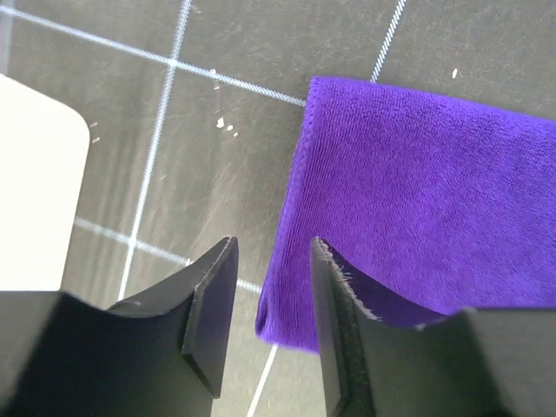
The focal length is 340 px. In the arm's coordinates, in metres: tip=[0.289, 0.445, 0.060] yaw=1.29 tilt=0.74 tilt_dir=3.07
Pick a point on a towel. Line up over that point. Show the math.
Towel: pixel (433, 190)
Spot straight below the gripper: (281, 238)
Offset right in the image ~ 0.072 m
Offset up in the image ~ 0.025 m
Image right, in the arm's axes = (cos(yaw), sin(yaw)) = (cos(1.29), sin(1.29)) = (0.277, 0.961)
Image up, in the arm's axes = (-sin(yaw), cos(yaw)) = (-0.961, 0.277)
Move = offset right * image right + offset up * image up = 0.072 * (0.277, 0.961) + 0.025 * (-0.961, 0.277) = (-0.004, 0.076) m
Goal = tip + move = (0.289, 0.445) + (-0.004, 0.076) = (0.285, 0.521) m
Length of the move = sqrt((-0.004)**2 + 0.076**2) = 0.076 m
Lined up before moving (within 0.02 m)? 0.076 >= 0.02, so no
